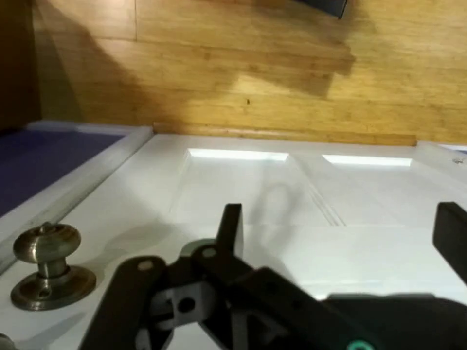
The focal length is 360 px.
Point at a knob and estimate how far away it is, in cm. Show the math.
Pixel: (53, 269)
Endpoints: (31, 228), (60, 307)
Span in the image = √((60 - 31)² + (307 - 228)²) = 84 px
Real span ≈ 7.5 cm
Depth = focal length · real span / span in the image = 360 · 7.5 / 84 = 32.1 cm
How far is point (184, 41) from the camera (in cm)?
113.0
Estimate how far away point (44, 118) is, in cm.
114.3
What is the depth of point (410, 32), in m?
1.224
